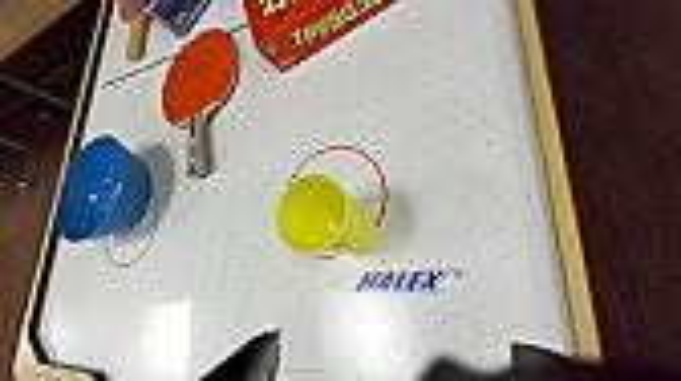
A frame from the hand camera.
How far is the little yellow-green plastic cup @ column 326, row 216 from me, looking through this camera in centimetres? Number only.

37

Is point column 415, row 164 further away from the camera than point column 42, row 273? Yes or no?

No.

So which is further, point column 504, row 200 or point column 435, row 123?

point column 435, row 123

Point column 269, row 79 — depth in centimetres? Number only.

48

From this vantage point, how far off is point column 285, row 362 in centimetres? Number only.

37

